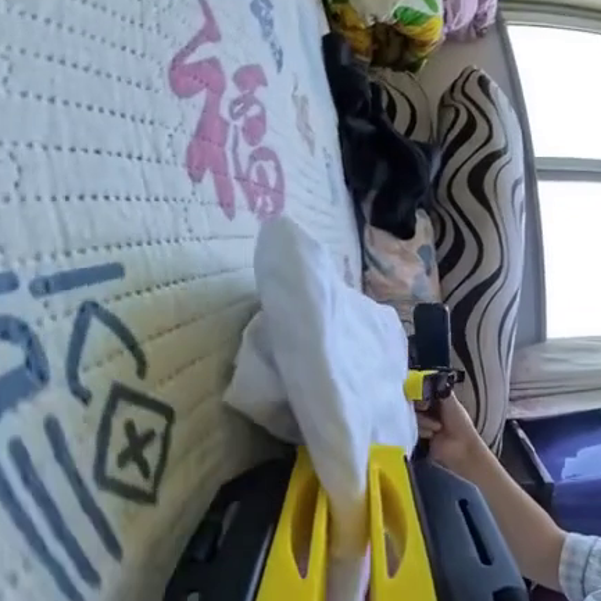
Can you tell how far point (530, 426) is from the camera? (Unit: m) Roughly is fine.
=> 1.10 meters
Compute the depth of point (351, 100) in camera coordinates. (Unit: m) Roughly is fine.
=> 0.63 meters
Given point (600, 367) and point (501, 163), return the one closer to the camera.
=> point (501, 163)
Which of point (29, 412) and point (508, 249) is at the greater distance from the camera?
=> point (508, 249)
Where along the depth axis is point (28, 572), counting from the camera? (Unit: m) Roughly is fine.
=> 0.06 meters
